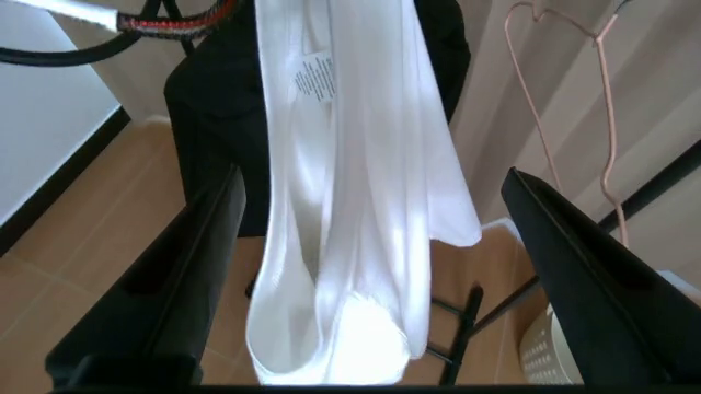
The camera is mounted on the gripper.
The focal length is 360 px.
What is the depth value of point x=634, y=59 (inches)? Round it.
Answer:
31 in
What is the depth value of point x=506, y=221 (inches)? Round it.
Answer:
57 in
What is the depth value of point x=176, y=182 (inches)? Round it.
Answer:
63 in
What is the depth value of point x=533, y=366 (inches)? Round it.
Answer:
42 in
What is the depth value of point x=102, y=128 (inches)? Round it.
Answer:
64 in
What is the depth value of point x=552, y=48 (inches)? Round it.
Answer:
31 in
